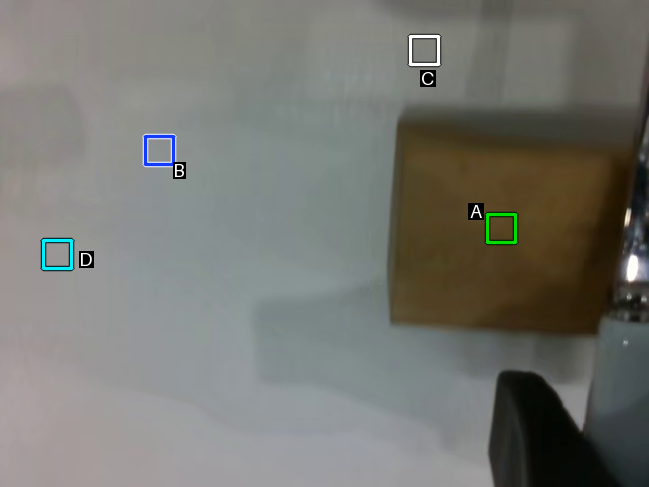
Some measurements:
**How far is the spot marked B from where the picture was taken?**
From the lens, the spot marked B is about 12.3 cm away.

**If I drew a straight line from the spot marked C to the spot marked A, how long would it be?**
Between the spot marked C and the spot marked A, the distance is 4.0 cm.

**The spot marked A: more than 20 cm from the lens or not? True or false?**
False.

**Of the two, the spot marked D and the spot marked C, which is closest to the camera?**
Between the spot marked D and the spot marked C, the one more in the foreground is the spot marked C.

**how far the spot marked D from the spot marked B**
The distance from the spot marked D to the spot marked B is 3.3 cm.

